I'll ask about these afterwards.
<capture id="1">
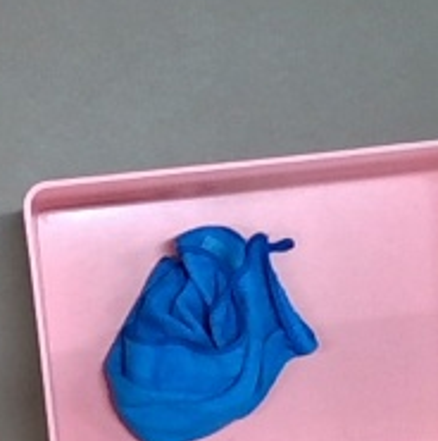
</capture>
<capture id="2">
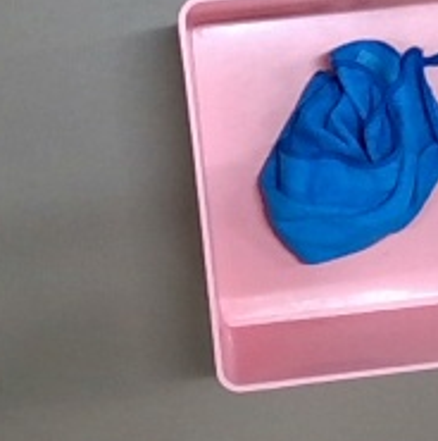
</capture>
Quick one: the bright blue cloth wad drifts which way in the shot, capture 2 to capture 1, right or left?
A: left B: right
A
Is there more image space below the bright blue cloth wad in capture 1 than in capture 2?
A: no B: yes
A
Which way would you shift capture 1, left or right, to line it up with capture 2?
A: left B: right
B
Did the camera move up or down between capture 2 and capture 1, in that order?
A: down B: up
B
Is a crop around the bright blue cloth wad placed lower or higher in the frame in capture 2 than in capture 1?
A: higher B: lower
A
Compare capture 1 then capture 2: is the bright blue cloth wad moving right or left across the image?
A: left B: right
B
